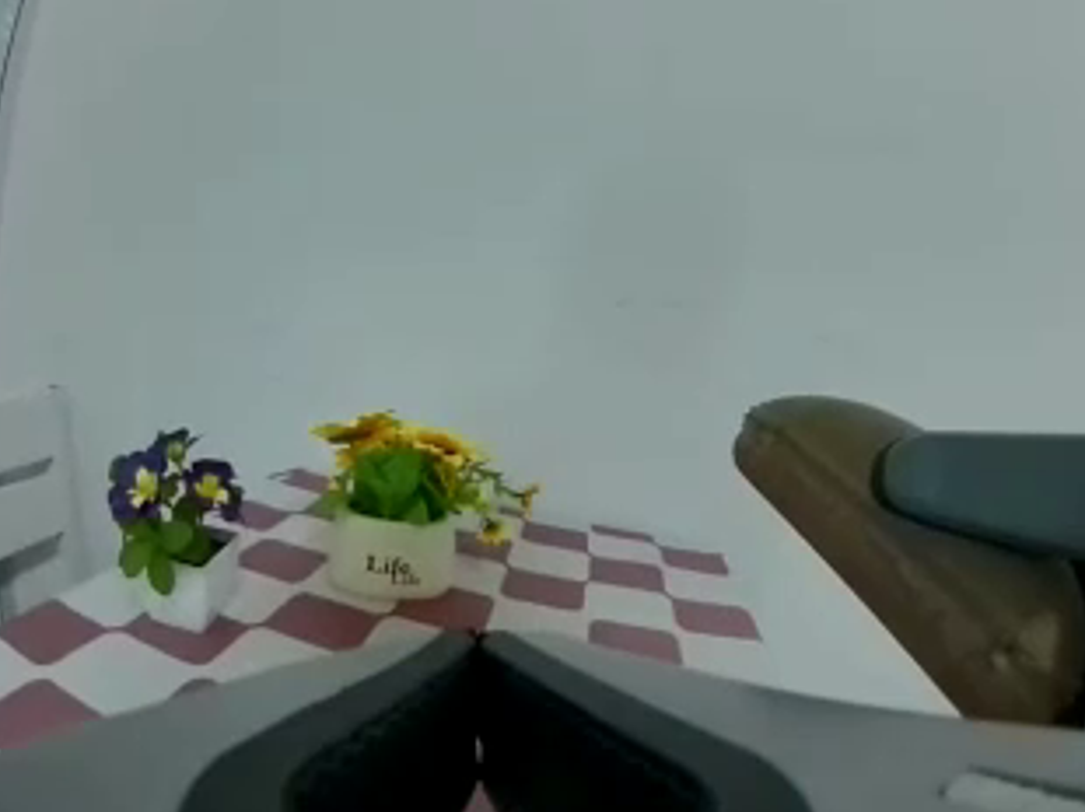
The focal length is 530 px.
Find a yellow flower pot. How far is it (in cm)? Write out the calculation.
Pixel: (393, 561)
Edge pixels: (334, 553), (453, 565)
Size in pixels = sqrt((453 - 334)^2 + (565 - 553)^2) = 120 px
Actual size: about 8.8 cm
Depth = focal length * actual size / size in pixels = 530 * 8.8 / 120 = 38.9 cm
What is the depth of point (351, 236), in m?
0.644
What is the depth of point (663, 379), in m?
0.605
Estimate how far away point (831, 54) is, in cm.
50.2
